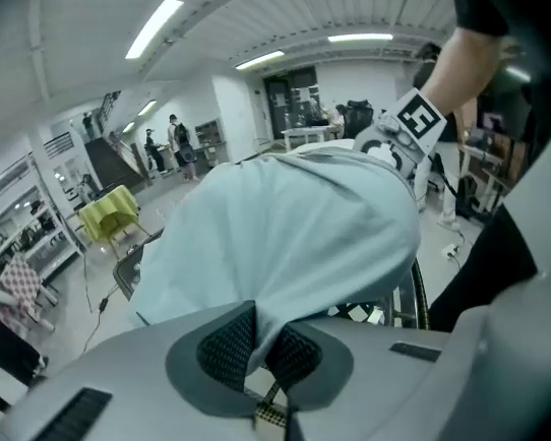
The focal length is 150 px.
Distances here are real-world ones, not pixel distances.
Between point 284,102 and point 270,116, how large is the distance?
2.353 ft

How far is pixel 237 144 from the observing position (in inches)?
152.73

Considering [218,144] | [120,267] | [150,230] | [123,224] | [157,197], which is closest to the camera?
[120,267]

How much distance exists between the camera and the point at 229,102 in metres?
3.319

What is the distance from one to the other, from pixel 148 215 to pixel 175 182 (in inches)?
64.21

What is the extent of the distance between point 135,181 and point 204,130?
3089 mm

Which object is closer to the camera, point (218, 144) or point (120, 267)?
point (120, 267)

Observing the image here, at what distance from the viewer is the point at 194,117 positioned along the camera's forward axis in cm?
338.8

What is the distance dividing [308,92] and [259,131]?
214.6 cm

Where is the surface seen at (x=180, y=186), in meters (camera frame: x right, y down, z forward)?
(-2.315, -0.864, 3.299)

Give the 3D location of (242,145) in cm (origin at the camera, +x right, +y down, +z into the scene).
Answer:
(-90.7, -215.5, 408.0)

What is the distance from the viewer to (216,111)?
3.141m

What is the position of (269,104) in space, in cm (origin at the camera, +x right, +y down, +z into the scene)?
(-10.6, -433.4, 494.8)

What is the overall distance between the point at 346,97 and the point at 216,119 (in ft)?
12.768

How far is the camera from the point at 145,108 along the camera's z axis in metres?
3.137

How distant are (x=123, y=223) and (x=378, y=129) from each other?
7.813ft

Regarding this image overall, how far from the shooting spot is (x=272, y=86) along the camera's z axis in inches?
179.44

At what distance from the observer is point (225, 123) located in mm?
3351

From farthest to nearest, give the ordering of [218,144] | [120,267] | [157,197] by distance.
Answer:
[218,144]
[157,197]
[120,267]

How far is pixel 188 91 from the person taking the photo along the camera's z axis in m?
3.008

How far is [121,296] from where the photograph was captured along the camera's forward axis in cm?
83.4

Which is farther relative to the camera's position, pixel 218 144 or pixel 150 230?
pixel 218 144

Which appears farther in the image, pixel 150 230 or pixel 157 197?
pixel 157 197
